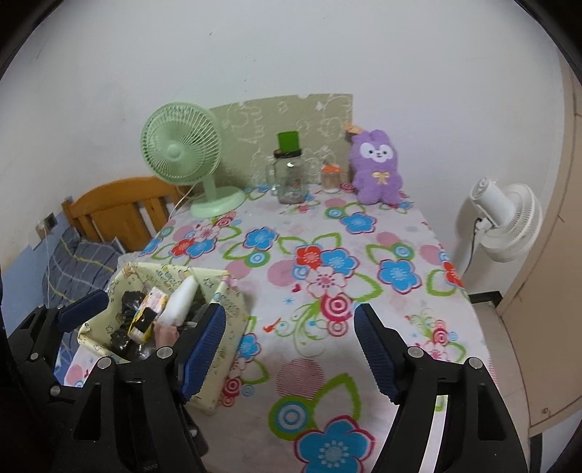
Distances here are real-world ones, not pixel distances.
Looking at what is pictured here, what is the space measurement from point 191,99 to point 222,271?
0.619 m

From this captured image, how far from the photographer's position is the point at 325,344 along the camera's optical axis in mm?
279

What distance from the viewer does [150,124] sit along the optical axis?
398 mm

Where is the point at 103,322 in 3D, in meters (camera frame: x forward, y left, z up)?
(0.233, 0.273, -0.108)

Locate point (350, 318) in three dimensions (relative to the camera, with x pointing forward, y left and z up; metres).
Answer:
(0.306, -0.089, -0.100)

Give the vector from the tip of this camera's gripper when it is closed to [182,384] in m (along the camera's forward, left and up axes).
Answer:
(-0.065, 0.040, -0.013)

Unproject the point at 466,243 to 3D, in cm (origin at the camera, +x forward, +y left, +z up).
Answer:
(75.3, -77.4, 2.7)

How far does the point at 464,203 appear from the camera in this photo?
64.9 centimetres

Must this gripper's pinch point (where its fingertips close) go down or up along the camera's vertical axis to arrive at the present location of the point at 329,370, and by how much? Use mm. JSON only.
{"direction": "down", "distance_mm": 114}

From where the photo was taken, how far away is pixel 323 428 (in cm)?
18.9

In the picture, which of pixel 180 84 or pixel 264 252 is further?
pixel 180 84

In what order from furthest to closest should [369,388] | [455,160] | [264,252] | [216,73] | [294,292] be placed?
[455,160] > [216,73] > [264,252] > [294,292] > [369,388]

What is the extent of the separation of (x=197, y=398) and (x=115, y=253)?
3.215 feet

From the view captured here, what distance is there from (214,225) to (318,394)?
18.18 inches

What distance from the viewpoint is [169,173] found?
1.552 feet

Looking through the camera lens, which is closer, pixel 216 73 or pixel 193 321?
pixel 193 321

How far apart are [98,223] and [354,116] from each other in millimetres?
1263

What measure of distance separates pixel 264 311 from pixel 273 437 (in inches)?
7.41

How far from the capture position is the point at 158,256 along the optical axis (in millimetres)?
476

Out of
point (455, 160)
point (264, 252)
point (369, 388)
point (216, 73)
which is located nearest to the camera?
point (369, 388)

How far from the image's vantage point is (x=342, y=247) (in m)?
0.431

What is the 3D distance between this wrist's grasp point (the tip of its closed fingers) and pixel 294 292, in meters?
0.231

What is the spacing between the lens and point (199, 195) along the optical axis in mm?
675

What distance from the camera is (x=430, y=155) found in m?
0.577

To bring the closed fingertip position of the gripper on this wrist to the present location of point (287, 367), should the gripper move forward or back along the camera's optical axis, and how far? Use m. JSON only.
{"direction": "forward", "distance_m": 0.128}

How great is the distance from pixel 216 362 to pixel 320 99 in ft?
2.159
